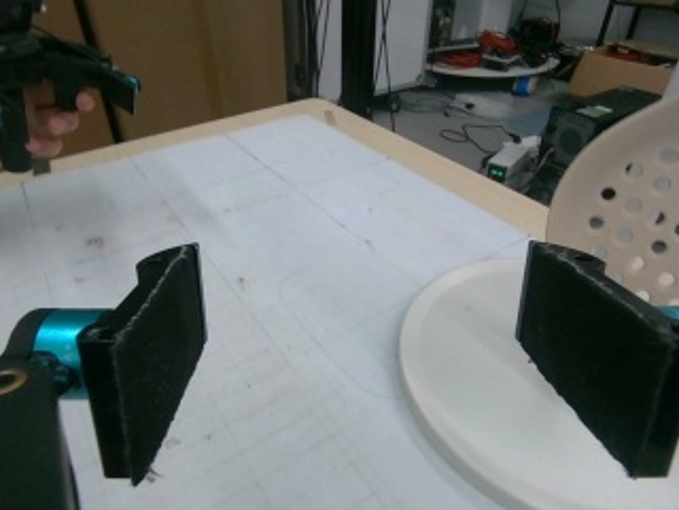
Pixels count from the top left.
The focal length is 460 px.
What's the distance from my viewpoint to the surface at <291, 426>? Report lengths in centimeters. 27.0
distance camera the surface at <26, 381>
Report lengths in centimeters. 5.7
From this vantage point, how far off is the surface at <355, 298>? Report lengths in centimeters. 35.9
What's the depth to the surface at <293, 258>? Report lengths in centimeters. 40.1
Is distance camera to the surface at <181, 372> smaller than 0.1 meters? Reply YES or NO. YES
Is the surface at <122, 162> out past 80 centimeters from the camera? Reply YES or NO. NO
